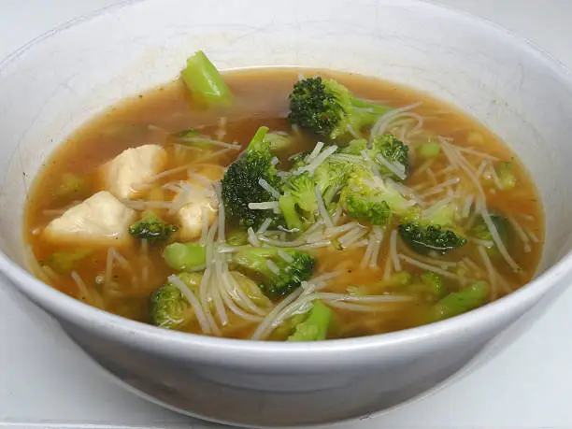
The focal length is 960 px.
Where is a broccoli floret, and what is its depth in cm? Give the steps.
Pixel: (330, 108)
Edges: (290, 100), (386, 112)
Size in pixels = sqrt((386 - 290)^2 + (112 - 100)^2) = 97 px
Real size: about 3.1 cm
Distance from the camera = focal length * real size / size in pixels = 960 * 3.1 / 97 = 30.7 cm
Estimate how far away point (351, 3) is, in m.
0.322
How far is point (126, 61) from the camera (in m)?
0.317
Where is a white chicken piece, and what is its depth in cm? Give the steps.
Pixel: (92, 221)
Edges: (44, 230), (135, 214)
Size in pixels = sqrt((135 - 44)^2 + (230 - 214)^2) = 92 px
Real size: about 2.5 cm
Distance from the camera = focal length * real size / size in pixels = 960 * 2.5 / 92 = 26.1 cm
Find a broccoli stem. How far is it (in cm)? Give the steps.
Pixel: (460, 302)
Edges: (430, 316), (488, 288)
Size in pixels = sqrt((488 - 430)^2 + (316 - 288)^2) = 64 px
Real size: about 1.6 cm
Distance from the camera = focal length * real size / size in pixels = 960 * 1.6 / 64 = 24.0 cm
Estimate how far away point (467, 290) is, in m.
0.248
